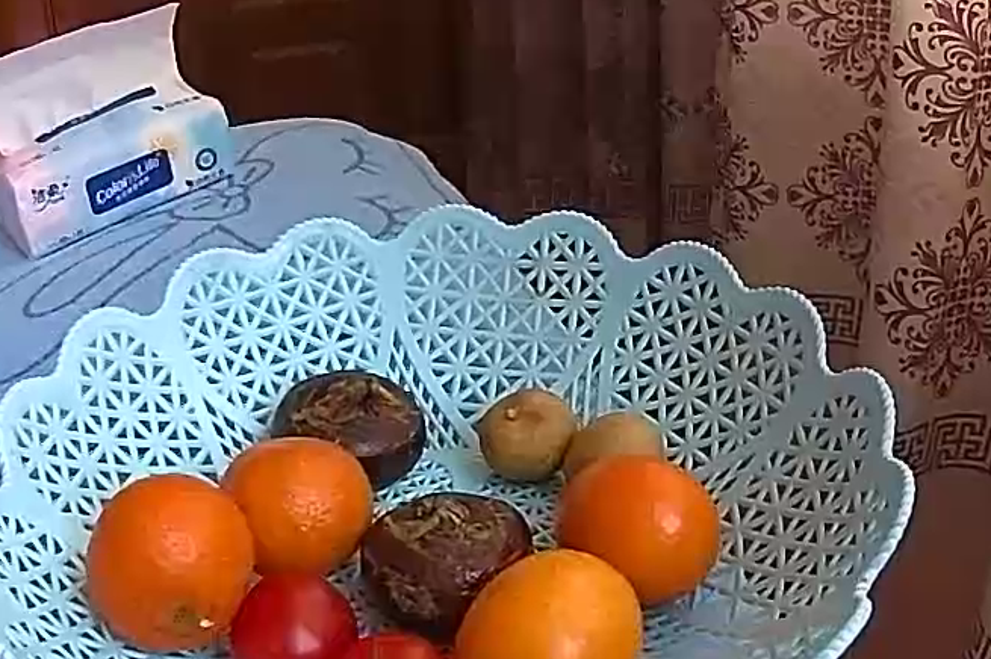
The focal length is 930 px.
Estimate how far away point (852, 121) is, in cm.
71.5
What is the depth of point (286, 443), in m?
0.222
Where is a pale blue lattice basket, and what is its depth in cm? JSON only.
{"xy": [468, 307], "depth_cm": 29.2}
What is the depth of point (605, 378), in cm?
28.0
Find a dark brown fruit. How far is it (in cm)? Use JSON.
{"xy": [425, 559], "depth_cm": 20.7}
